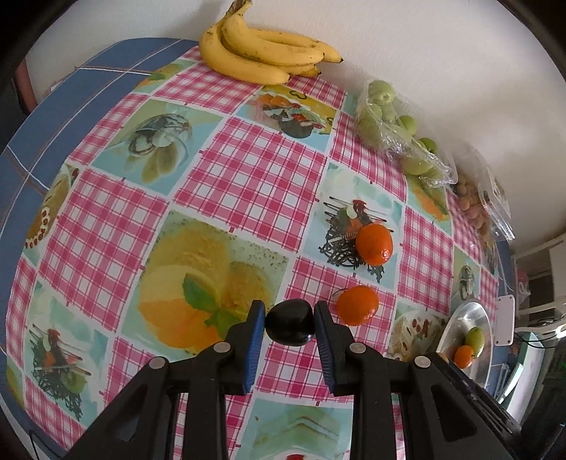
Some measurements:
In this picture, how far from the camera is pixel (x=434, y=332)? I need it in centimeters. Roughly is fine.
22

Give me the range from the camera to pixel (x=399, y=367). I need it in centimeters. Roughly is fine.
6

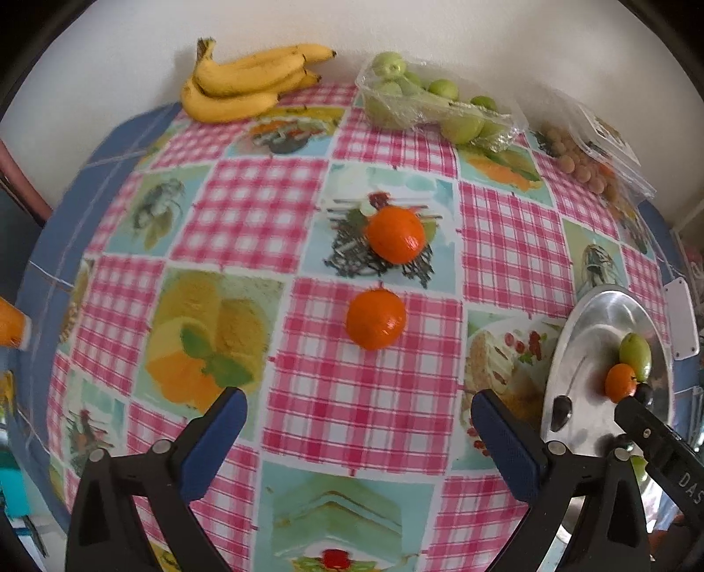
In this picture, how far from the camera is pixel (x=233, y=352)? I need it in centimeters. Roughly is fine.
17

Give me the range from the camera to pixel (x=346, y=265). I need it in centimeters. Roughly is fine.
19

